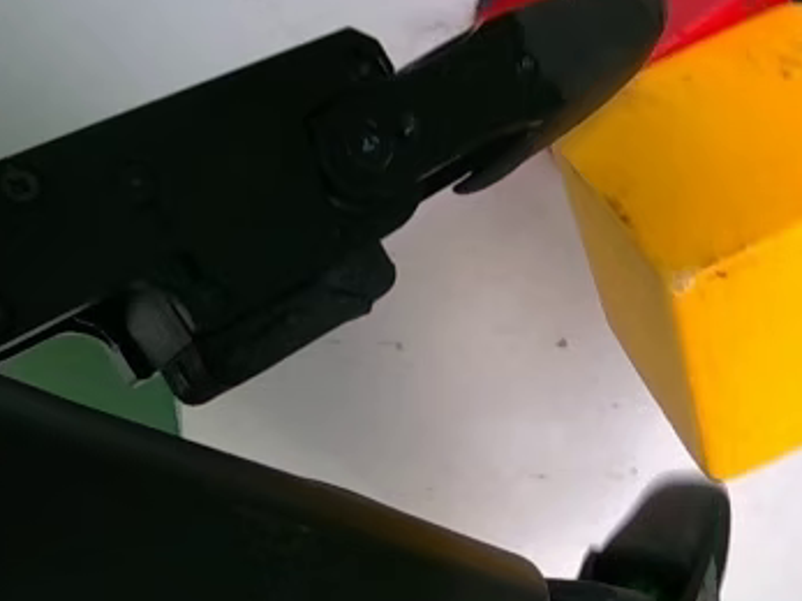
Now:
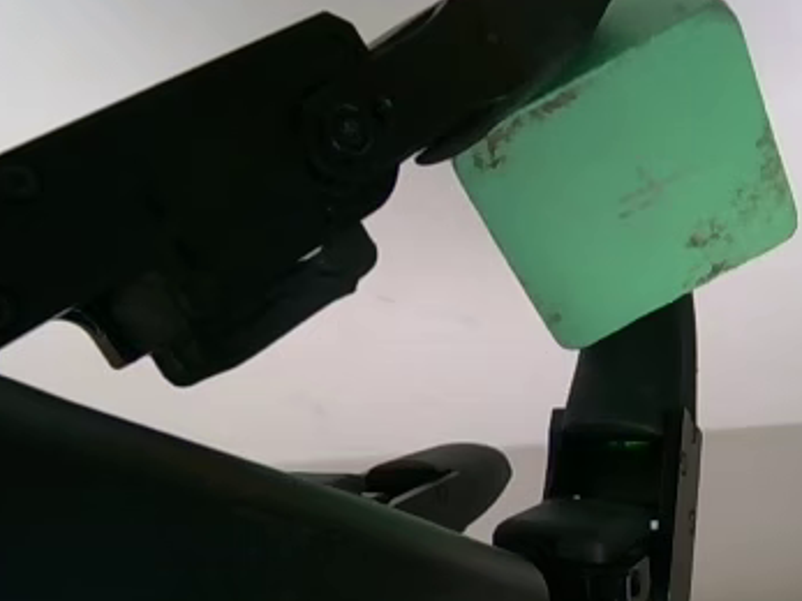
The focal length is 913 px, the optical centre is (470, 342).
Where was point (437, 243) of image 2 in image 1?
out of view
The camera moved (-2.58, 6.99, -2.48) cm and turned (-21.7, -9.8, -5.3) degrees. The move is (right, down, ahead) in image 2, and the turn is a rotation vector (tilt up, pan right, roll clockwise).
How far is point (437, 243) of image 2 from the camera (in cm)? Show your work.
Same point in image 1: out of view, so can't triangulate
Estimated depth ≈ 45.1 cm
